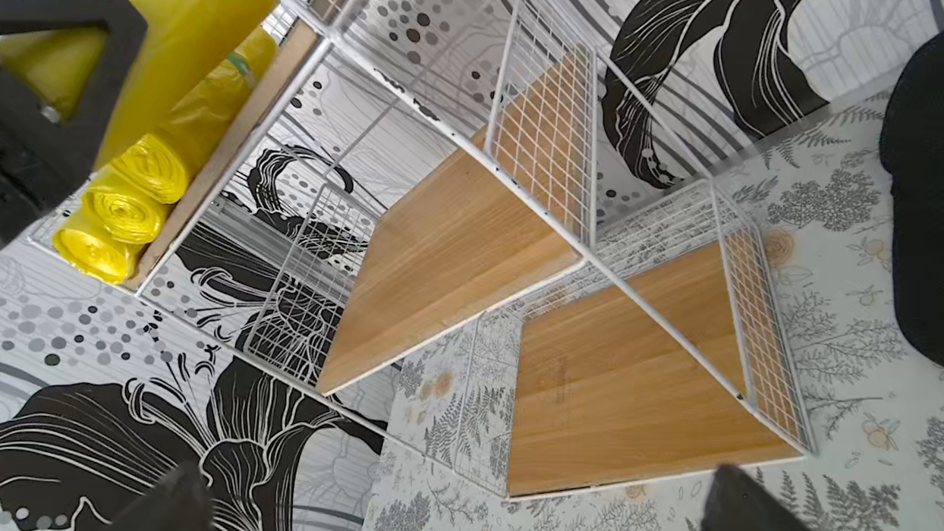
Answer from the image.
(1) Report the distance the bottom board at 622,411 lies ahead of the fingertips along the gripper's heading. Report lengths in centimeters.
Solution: Roughly 27.9 cm.
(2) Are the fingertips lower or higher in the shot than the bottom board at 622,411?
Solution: Lower.
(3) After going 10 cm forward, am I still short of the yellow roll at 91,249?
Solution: Yes.
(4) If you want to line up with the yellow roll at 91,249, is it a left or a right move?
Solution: Left.
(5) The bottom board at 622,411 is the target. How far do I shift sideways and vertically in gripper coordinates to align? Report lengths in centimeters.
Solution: Right by 15.1 cm, down by 28.4 cm.
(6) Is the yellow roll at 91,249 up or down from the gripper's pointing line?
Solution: Down.
